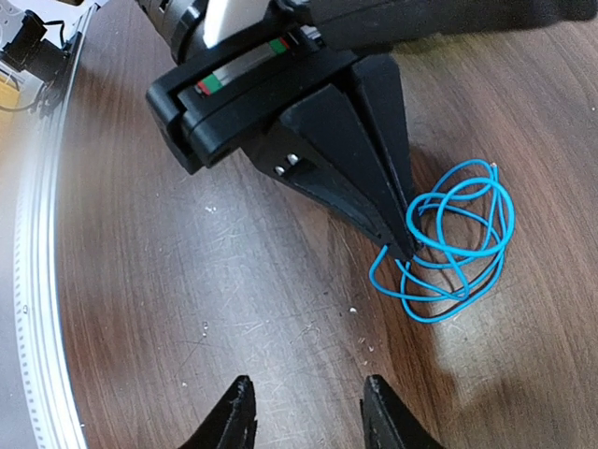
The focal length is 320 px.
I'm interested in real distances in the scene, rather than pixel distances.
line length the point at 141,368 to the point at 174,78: 0.200 m
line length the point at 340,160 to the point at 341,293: 0.083 m
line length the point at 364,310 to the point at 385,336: 0.017 m
